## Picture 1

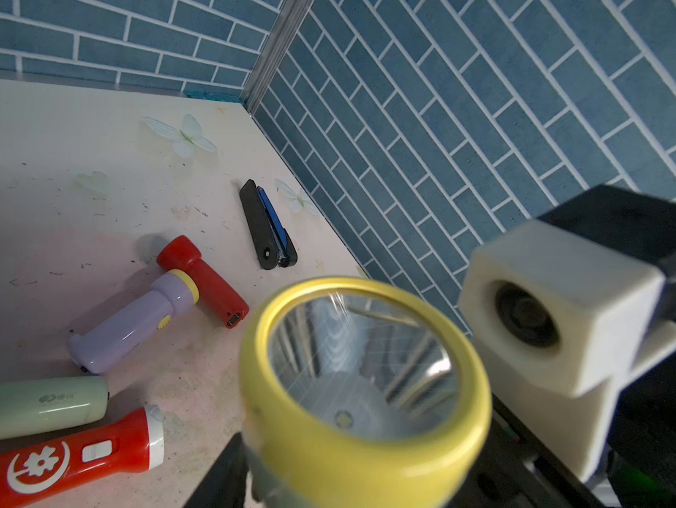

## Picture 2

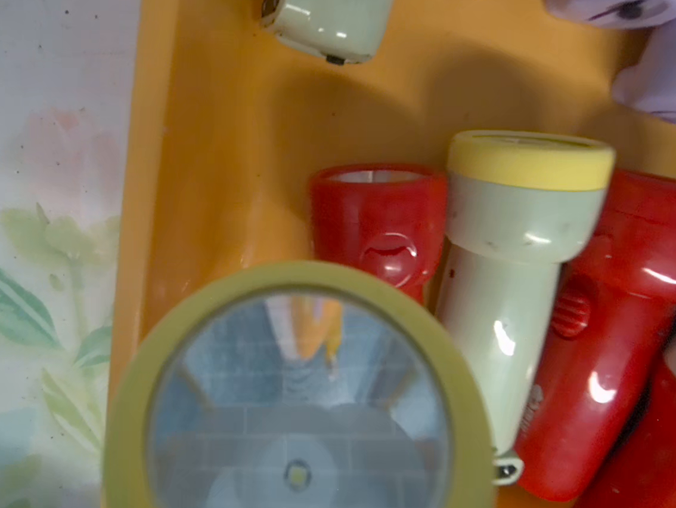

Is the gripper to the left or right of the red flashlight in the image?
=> left
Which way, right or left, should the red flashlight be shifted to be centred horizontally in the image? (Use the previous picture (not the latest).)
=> right
